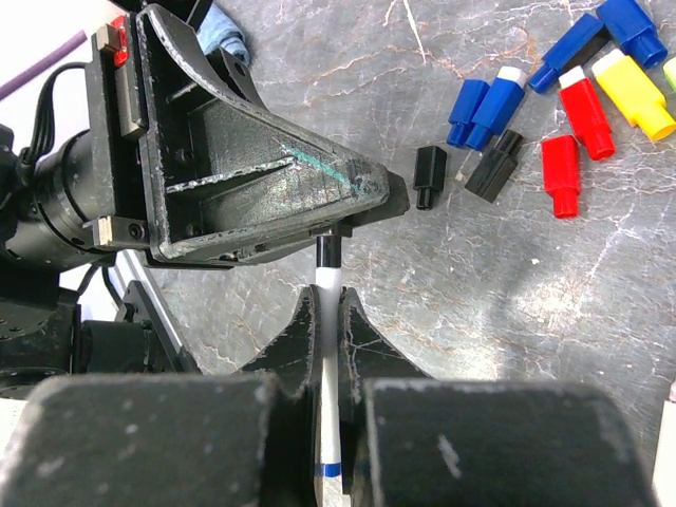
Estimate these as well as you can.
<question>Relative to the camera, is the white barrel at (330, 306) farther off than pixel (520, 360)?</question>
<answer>nope</answer>
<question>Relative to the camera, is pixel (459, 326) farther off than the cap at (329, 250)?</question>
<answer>yep</answer>
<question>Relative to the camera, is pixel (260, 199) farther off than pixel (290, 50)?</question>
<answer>nope</answer>
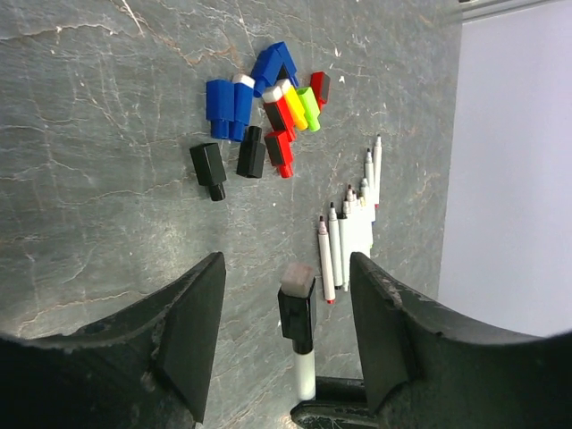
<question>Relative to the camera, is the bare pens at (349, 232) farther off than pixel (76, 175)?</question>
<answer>yep</answer>
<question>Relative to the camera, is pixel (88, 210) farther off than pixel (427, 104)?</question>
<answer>nope</answer>
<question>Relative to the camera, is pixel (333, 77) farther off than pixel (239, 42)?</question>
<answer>yep</answer>
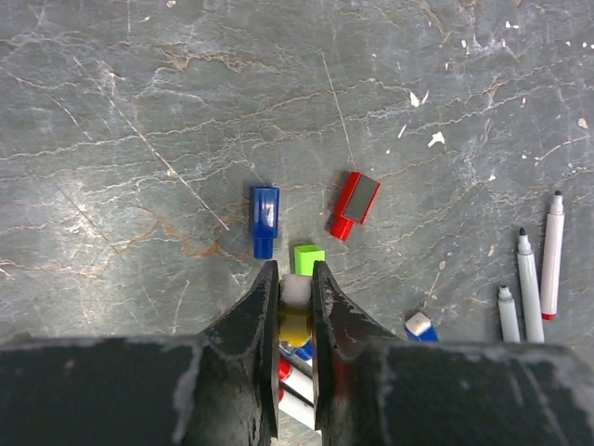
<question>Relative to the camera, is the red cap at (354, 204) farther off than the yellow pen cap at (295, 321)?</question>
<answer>yep</answer>
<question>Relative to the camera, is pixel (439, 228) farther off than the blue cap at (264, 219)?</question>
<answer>yep</answer>
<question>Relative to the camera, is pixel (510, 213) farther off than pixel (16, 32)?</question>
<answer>yep</answer>
